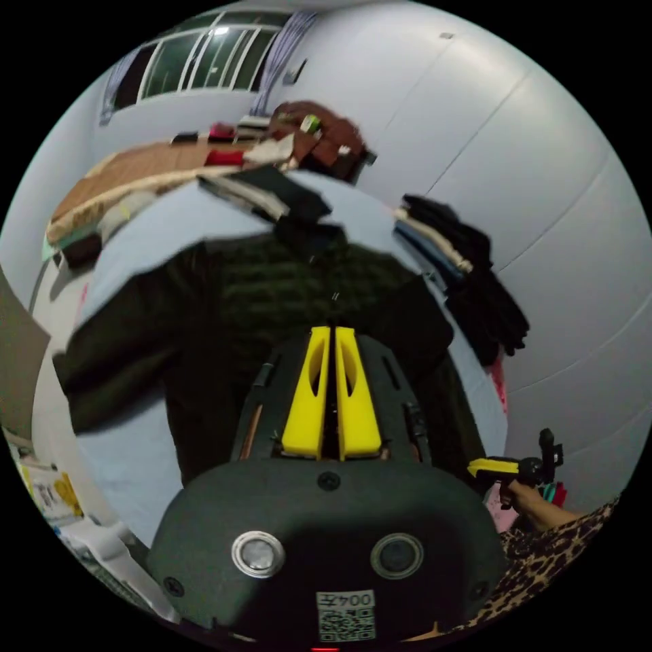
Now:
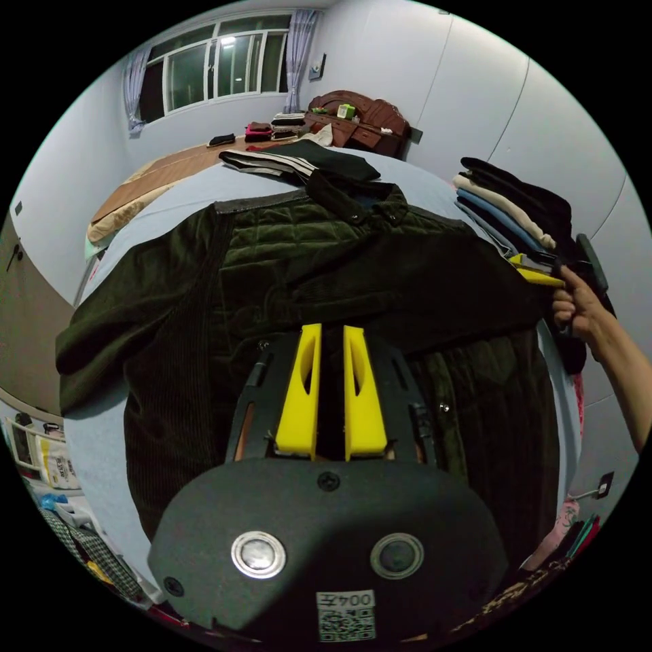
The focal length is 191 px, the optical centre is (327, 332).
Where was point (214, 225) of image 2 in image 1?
[208, 263]
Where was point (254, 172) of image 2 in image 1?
[228, 200]
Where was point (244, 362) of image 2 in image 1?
[250, 366]
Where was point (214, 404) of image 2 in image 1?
[235, 393]
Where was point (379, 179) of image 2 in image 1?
[331, 215]
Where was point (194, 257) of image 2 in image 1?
[196, 290]
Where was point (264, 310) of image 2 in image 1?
[258, 332]
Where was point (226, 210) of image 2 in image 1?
[214, 250]
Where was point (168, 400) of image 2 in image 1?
[203, 395]
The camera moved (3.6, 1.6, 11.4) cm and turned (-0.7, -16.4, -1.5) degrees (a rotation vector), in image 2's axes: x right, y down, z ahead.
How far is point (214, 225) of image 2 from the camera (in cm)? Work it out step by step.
Same point in image 1: (208, 263)
Lens distortion: too large to triangulate
Depth ≈ 20.5 cm
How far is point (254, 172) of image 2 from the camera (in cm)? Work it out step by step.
Same point in image 1: (228, 200)
Lens distortion: too large to triangulate
Depth ≈ 30.8 cm
